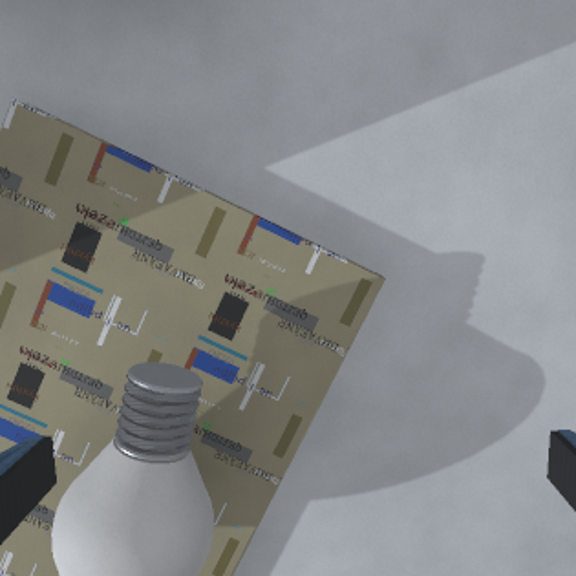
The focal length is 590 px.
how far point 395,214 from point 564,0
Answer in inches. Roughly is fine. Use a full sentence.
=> The Euclidean distance from point 395,214 to point 564,0 measures 4 in.
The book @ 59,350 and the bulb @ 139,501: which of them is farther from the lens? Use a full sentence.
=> Seen from the camera, of the book @ 59,350 and the bulb @ 139,501 the further one is the book.
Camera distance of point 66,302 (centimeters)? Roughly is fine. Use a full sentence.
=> Along the camera's viewing axis, point 66,302 is 23 cm out.
